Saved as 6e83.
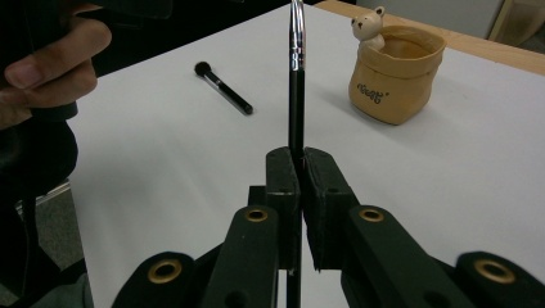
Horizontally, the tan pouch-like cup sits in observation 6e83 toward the right.
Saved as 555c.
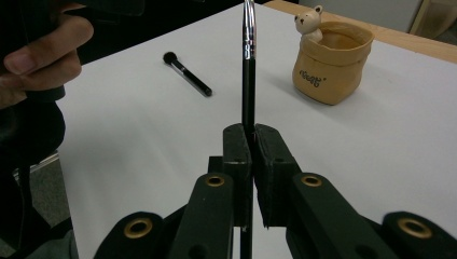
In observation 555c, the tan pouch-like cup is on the right.
